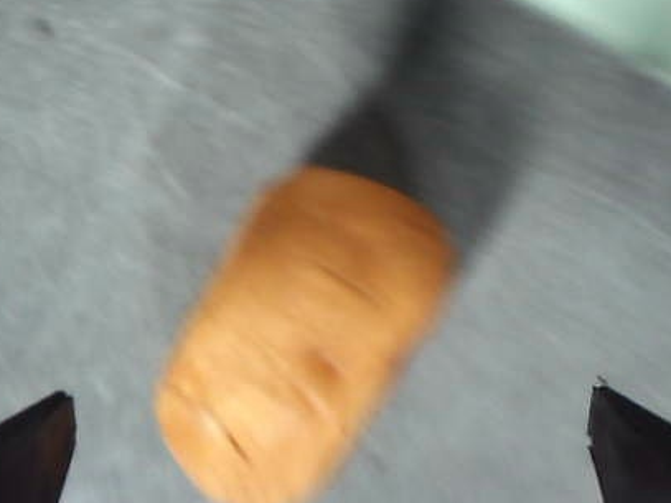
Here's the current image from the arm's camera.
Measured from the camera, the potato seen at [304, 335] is 154mm away.
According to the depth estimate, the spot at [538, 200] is 187mm from the camera.
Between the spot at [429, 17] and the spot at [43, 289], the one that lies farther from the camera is the spot at [43, 289].
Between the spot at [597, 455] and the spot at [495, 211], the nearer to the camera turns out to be the spot at [597, 455].
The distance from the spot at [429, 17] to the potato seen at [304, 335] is 82mm.
